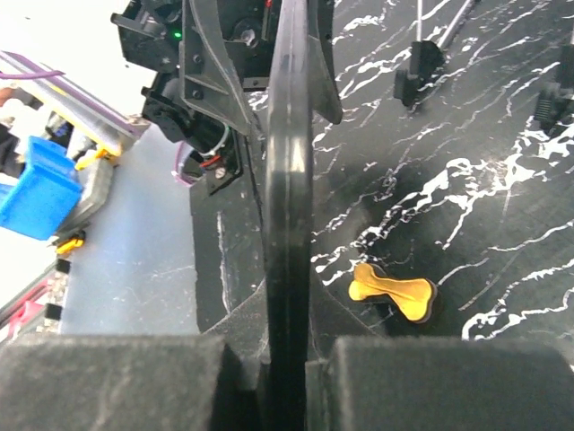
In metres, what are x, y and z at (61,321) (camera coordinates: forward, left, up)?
(0.751, 0.433, -0.202)

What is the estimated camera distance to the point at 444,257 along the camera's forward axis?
1.083ft

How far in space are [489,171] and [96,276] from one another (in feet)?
2.255

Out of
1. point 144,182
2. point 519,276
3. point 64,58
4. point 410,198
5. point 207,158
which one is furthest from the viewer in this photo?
point 144,182

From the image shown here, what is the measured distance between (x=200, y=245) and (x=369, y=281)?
0.987 ft

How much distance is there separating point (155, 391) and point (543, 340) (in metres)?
0.304

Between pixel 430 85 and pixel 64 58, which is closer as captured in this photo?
pixel 430 85

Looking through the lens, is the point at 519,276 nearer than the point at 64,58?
Yes

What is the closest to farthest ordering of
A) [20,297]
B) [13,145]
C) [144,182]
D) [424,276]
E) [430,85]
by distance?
[424,276] → [430,85] → [144,182] → [20,297] → [13,145]

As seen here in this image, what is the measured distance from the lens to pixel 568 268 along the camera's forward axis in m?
0.269

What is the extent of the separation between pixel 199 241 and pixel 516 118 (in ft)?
1.385

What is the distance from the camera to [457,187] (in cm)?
35.0

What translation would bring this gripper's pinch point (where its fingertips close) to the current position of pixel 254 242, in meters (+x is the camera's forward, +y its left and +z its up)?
(0.348, 0.038, -0.016)

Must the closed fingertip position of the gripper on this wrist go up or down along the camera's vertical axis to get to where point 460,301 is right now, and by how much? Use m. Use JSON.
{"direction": "down", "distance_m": 0.049}

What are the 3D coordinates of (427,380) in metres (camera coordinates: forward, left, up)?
(0.032, -0.012, -0.014)

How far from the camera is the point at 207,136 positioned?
610 millimetres

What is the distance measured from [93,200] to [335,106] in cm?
66.7

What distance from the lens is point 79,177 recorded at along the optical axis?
90.1 centimetres

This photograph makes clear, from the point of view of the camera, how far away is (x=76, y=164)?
953mm

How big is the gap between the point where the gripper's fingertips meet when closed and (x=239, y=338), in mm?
72

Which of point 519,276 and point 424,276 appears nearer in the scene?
point 519,276

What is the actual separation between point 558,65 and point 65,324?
83.8 centimetres

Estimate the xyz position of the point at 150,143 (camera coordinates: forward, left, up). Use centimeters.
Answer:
(85.5, 29.7, 15.7)

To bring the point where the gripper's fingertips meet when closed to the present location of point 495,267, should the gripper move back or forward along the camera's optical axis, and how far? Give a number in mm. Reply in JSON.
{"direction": "forward", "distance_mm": 152}

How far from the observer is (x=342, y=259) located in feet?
1.303

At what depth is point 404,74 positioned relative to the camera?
1.340ft

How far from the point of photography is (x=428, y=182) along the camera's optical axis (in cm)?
37.2
